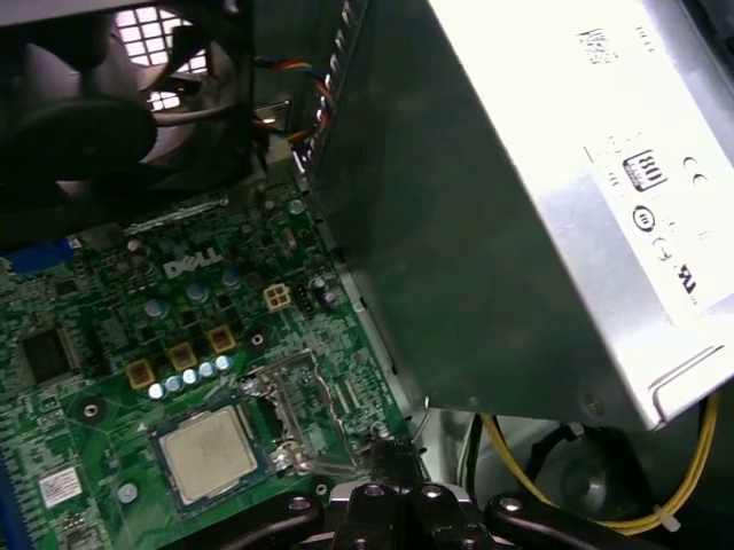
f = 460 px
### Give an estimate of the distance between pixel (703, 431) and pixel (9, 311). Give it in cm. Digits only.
28.7

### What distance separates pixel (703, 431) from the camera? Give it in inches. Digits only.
6.7

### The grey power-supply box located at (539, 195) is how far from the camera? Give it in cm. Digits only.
10.1

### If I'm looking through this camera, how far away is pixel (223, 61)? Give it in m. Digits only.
0.144

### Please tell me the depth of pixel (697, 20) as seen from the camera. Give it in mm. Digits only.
125

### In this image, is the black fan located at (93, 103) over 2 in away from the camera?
yep

